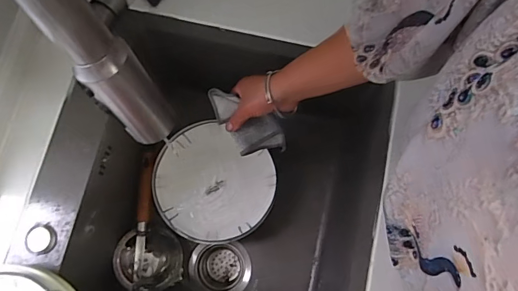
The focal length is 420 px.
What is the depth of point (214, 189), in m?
0.698
